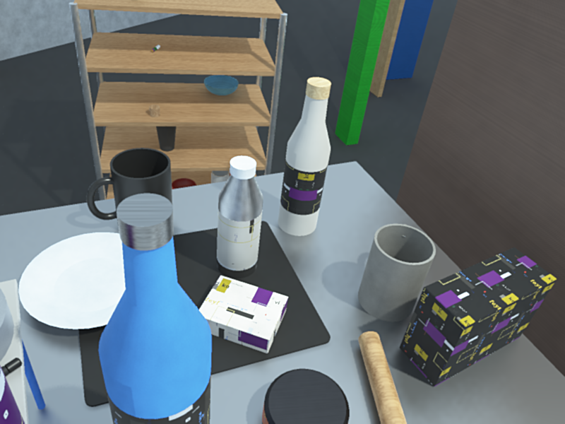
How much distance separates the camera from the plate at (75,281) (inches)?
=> It's about 23.8 inches away.
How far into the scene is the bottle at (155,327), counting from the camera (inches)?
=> Maybe 11.7 inches.
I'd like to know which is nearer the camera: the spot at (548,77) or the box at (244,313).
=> The nearer one is the box at (244,313).
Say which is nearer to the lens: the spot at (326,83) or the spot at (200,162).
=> That's the spot at (326,83).
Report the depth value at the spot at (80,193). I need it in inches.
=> Approximately 80.1 inches.
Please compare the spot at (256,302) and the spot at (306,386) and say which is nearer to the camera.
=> The spot at (306,386) is closer.
